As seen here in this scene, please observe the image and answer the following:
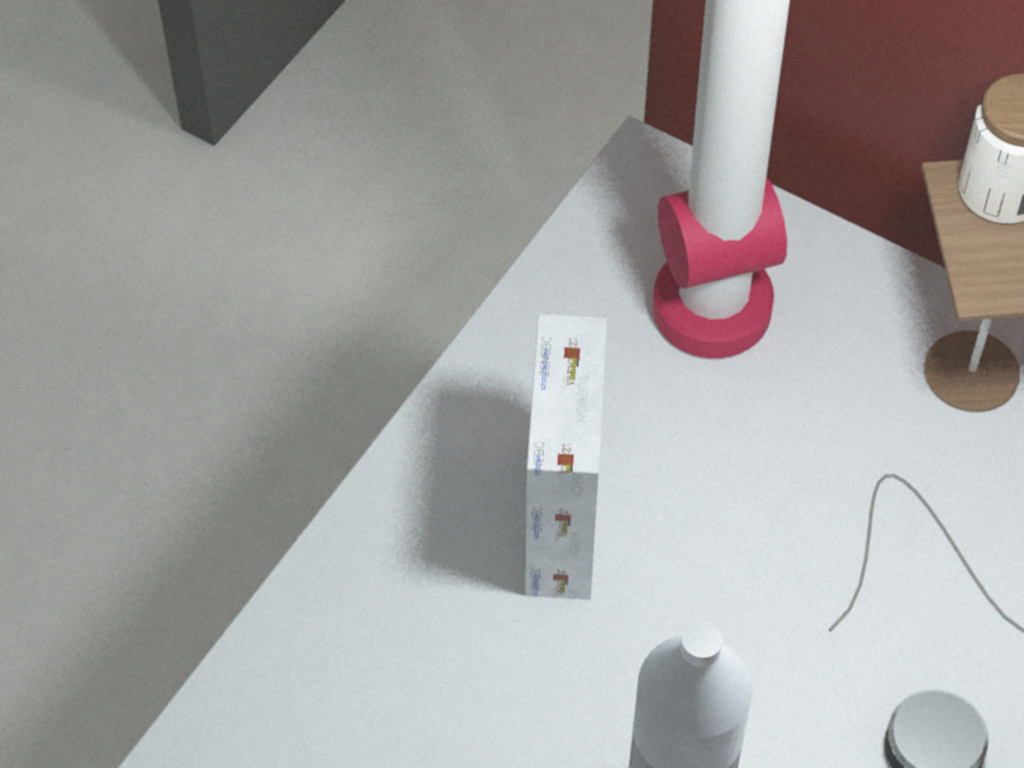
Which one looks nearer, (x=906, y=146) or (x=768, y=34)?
(x=768, y=34)

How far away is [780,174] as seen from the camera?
2.428 metres

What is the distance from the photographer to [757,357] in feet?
7.346

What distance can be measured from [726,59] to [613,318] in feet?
1.322

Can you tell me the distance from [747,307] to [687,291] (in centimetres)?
6.3

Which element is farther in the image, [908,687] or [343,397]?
[343,397]

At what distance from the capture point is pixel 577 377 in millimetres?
1963

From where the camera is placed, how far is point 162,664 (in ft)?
9.121

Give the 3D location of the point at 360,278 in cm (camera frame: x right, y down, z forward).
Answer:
(-19.9, -13.9, 308.8)

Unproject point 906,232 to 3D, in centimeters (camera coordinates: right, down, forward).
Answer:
(40.0, -15.4, 238.3)

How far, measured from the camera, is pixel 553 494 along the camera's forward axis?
76.62 inches

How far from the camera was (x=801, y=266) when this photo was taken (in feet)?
7.539

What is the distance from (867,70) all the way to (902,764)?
669mm

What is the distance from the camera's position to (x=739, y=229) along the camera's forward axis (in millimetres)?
2108

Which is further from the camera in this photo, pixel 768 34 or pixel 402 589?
pixel 402 589

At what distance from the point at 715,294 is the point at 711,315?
34mm

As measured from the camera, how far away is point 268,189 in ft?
10.395

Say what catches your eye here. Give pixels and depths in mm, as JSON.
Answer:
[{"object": "bottle", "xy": [691, 703], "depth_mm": 1755}, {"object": "can", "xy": [936, 732], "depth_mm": 1988}]
